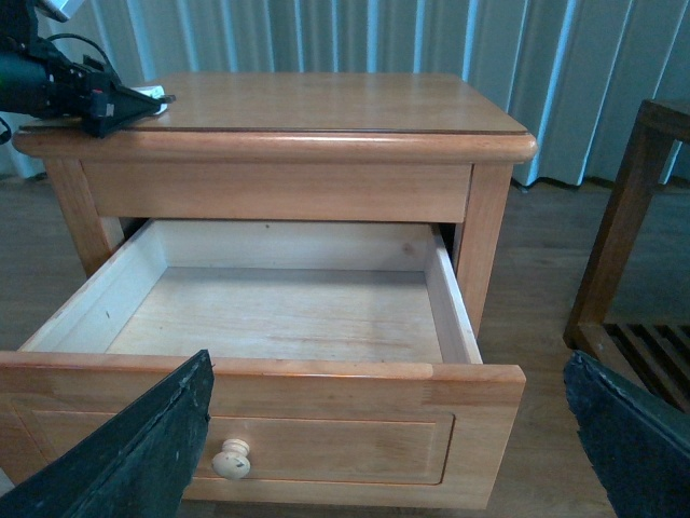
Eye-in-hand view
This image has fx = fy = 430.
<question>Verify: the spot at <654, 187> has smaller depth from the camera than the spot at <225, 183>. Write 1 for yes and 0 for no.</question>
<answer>0</answer>
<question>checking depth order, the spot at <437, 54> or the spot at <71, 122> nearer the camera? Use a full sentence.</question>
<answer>Comparing how far the spot at <437, 54> and the spot at <71, 122> are from the camera, the nearer is the spot at <71, 122>.</answer>
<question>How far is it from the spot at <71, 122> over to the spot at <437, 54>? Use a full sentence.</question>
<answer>The distance separating the spot at <71, 122> and the spot at <437, 54> is roughly 124.2 cm.</answer>
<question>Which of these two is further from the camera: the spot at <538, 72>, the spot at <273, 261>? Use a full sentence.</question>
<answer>Of the spot at <538, 72> and the spot at <273, 261>, the camera is farther from the spot at <538, 72>.</answer>
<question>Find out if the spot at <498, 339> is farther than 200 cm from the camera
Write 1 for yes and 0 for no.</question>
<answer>0</answer>
